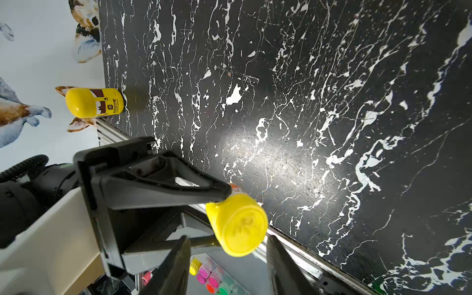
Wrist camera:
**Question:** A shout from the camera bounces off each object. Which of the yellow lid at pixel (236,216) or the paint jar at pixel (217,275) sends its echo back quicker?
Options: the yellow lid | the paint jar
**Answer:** the yellow lid

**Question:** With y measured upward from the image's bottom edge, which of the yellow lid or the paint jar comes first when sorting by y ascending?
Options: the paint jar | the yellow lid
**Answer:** the paint jar

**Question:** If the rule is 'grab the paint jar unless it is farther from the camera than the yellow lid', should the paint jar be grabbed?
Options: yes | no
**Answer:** no

